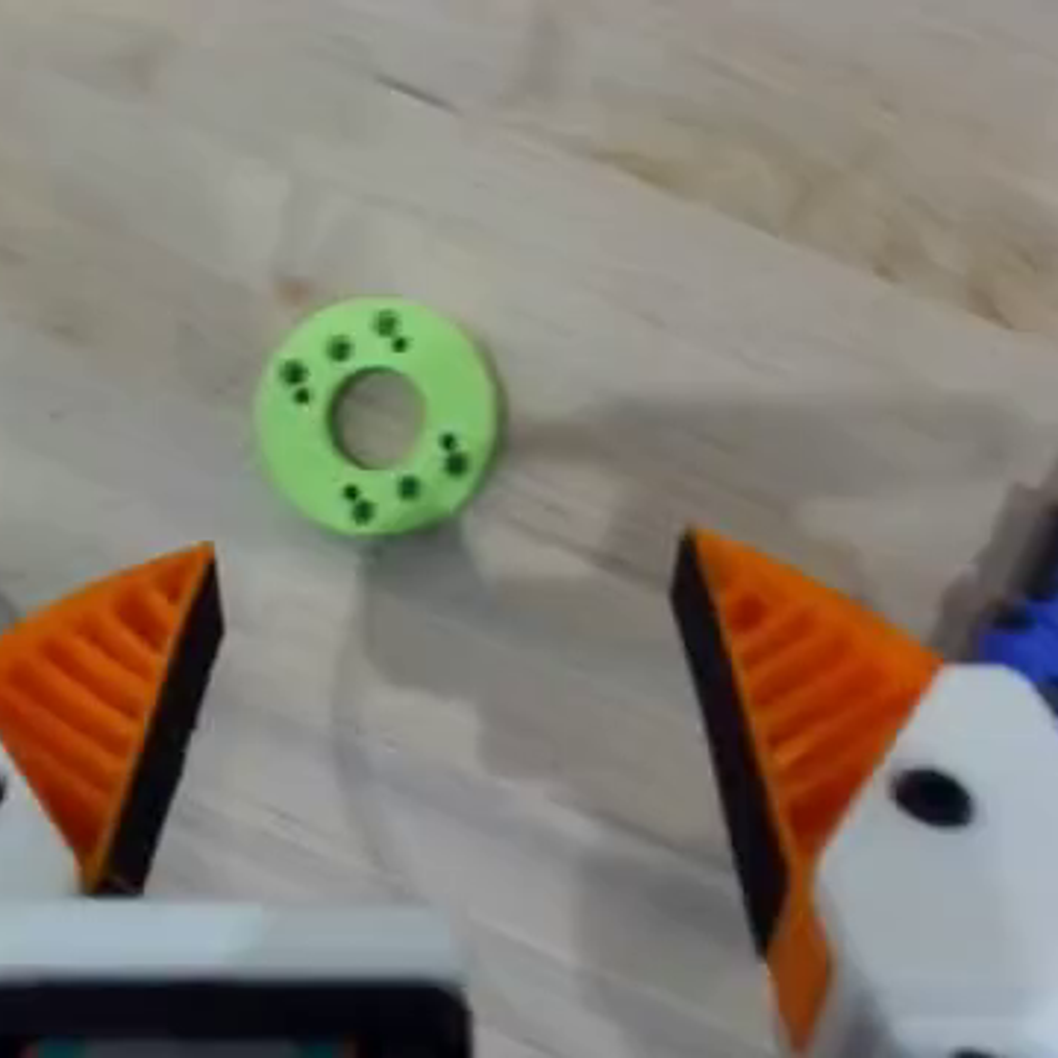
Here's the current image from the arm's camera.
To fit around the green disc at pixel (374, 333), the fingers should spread 8.9 centimetres.
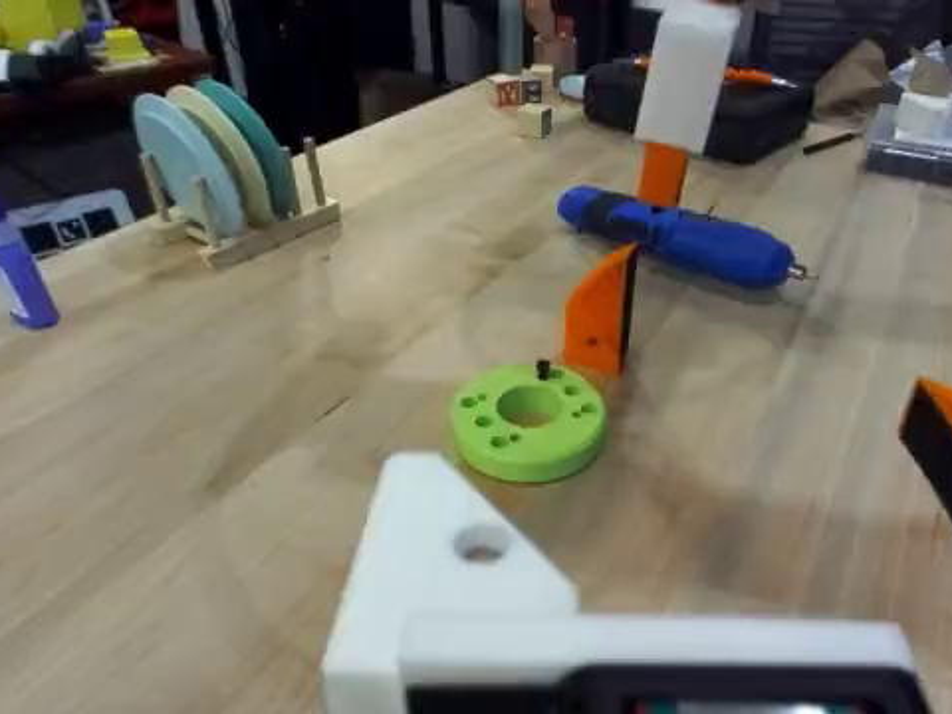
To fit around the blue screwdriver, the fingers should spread 4.2 centimetres.
